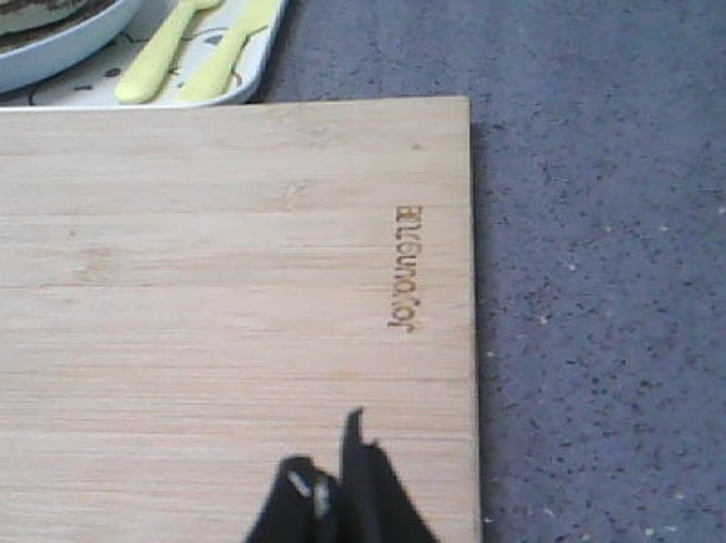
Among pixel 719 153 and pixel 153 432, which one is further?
pixel 719 153

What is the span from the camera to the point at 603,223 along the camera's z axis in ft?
1.165

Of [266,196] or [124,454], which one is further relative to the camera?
[266,196]

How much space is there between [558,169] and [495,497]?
173 millimetres

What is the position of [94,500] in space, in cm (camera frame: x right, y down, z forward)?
(-7.7, 6.6, 25.0)

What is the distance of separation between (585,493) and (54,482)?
0.155m

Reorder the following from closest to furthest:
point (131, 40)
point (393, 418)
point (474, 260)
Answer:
point (393, 418), point (474, 260), point (131, 40)

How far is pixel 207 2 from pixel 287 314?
0.298m

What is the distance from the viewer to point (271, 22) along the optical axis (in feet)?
1.610

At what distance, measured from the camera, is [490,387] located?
0.294m

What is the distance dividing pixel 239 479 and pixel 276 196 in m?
0.139

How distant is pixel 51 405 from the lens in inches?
10.98

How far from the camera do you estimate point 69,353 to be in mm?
297

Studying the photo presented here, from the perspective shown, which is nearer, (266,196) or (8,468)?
(8,468)

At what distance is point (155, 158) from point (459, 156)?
133 millimetres

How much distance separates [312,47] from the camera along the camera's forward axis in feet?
1.624

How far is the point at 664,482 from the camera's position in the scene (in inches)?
10.30

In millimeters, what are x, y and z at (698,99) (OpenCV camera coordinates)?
(154, -79, 420)

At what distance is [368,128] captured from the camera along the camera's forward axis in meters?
0.392

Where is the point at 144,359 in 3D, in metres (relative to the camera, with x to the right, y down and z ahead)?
(-0.073, 0.029, 0.292)

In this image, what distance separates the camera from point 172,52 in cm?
48.3

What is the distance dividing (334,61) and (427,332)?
233 mm

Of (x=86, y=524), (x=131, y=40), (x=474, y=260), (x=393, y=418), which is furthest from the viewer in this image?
(x=131, y=40)
